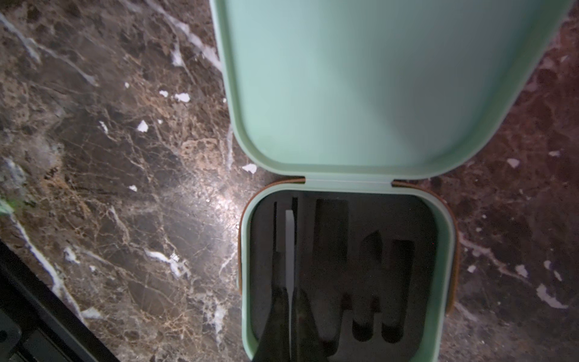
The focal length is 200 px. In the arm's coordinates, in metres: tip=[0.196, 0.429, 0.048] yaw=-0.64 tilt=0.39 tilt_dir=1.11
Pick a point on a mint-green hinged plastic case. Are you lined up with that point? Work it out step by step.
Mint-green hinged plastic case: at (320, 125)
Where the gripper would land: (291, 272)
Gap right in the picture ≈ 0.015 m
Gap up in the picture ≈ 0.080 m
Picture right, in the arm's axes = (cos(yaw), sin(yaw)) = (cos(-0.64), sin(-0.64)) = (0.802, -0.597)
Picture up, in the arm's axes = (-sin(yaw), cos(yaw)) = (0.597, 0.802)
Move = gap right × picture right + gap up × picture up = 0.015 × (0.802, -0.597) + 0.080 × (0.597, 0.802) = (0.060, 0.055) m
Goal = tip + move = (0.196, 0.429) + (0.060, 0.055) = (0.256, 0.484) m
Length of the move = √(0.060² + 0.055²) = 0.081 m
Lined up (within 0.02 m)? 0.081 ≥ 0.02, so no
